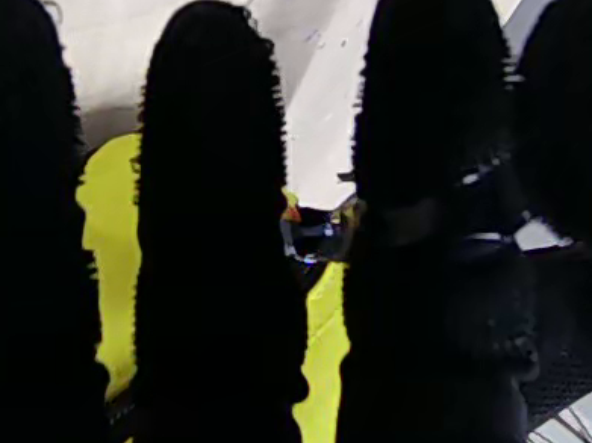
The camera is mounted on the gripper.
depth reading for pixel (291, 14) ... 27.2 cm.
depth reading for pixel (126, 151) ... 21.8 cm.
depth reading for pixel (309, 145) ... 40.6 cm.
depth reading for pixel (567, 375) ... 29.7 cm.
depth reading for pixel (341, 142) ... 45.7 cm.
depth reading for pixel (102, 12) ... 17.7 cm.
pixel (96, 15) depth ... 17.5 cm.
pixel (102, 12) → pixel (309, 145) length ... 23.4 cm.
